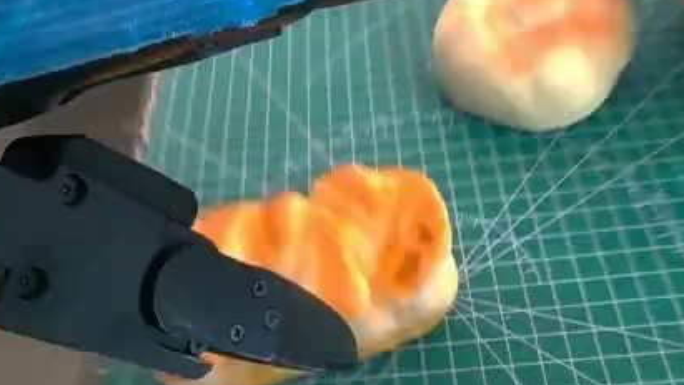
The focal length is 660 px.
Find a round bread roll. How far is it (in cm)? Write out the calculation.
Position in the image: (533, 40)
Edges: (442, 15), (627, 61)
Apparent size = sqrt((627 - 442)^2 + (61 - 15)^2) = 191 px
Actual size: about 7.5 cm
Distance from the camera = focal length * actual size / apparent size = 660 * 7.5 / 191 = 25.9 cm
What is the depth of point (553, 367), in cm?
21.3
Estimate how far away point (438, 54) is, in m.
0.274
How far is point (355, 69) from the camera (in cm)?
31.0
